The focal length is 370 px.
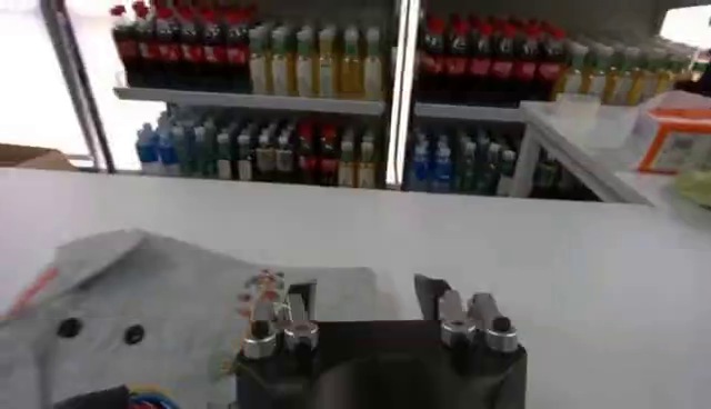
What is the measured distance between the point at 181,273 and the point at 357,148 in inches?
40.01

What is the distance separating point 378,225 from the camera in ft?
1.38

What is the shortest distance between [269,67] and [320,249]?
3.126ft

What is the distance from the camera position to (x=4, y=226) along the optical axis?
1.272ft

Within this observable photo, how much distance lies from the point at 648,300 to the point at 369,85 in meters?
0.98

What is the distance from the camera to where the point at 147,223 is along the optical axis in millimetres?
403

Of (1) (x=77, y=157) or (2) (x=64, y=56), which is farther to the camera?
(1) (x=77, y=157)

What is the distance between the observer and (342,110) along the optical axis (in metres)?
1.18

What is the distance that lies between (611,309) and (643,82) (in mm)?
1124

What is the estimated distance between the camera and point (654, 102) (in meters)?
0.63

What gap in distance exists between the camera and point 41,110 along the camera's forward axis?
1980 mm

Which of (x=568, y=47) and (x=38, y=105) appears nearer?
(x=568, y=47)

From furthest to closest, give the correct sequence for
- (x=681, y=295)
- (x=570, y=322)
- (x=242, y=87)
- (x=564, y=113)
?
(x=242, y=87) → (x=564, y=113) → (x=681, y=295) → (x=570, y=322)

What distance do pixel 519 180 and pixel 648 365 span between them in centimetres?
87.1

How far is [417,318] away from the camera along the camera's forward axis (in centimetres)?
30.2

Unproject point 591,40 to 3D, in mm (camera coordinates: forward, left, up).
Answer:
(1149, -732, 538)

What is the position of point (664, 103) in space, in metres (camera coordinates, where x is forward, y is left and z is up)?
(0.621, -0.521, 0.183)

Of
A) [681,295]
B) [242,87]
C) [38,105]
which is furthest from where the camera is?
[38,105]

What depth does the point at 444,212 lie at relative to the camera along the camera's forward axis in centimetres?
45.3

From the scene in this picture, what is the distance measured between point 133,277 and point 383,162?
98.7 centimetres

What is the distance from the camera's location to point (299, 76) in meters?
1.16

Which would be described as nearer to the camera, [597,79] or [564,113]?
[564,113]

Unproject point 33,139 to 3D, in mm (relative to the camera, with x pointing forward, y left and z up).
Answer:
(2070, 1855, 407)
